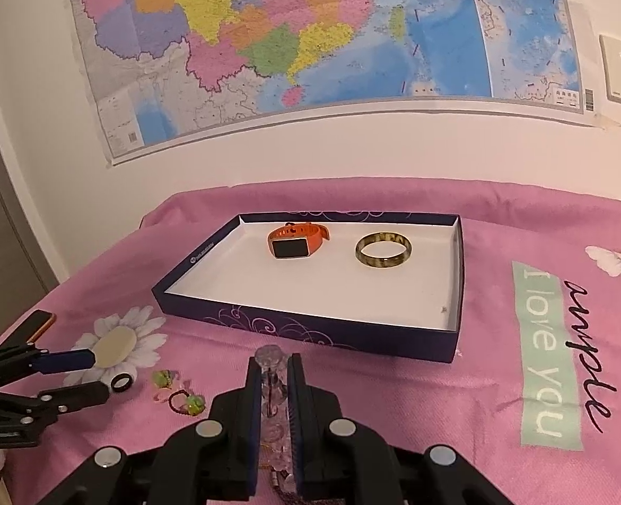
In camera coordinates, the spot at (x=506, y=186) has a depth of 0.373 metres.
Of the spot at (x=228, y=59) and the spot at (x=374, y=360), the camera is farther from the spot at (x=228, y=59).
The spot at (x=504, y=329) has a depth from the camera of 0.227 metres.
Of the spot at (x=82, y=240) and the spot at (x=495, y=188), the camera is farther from the spot at (x=82, y=240).
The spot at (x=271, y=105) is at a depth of 0.462 metres.
